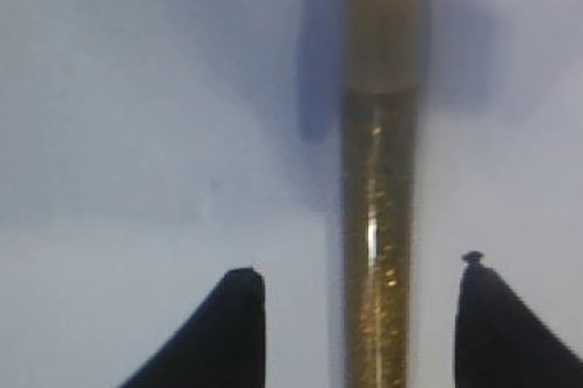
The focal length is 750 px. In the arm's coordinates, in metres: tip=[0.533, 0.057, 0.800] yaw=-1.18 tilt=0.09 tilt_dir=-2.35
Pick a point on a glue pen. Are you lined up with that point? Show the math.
Glue pen: at (379, 212)
Spot straight below the gripper: (357, 237)
Error right in the image ~ 0.004 m
Error up in the image ~ 0.005 m
Image right, in the arm's axes = (cos(yaw), sin(yaw)) = (cos(-1.18), sin(-1.18)) = (0.381, -0.925)
Image up, in the arm's axes = (-sin(yaw), cos(yaw)) = (0.925, 0.381)
Move = error right * image right + error up * image up = 0.004 * (0.381, -0.925) + 0.005 * (0.925, 0.381) = (0.006, -0.002) m
Target = tip + move = (0.533, 0.057) + (0.006, -0.002) = (0.539, 0.055) m
Length of the move = sqrt(0.006**2 + (-0.002)**2) = 0.006 m
Lined up (within 0.02 m)? 0.006 < 0.02, so yes
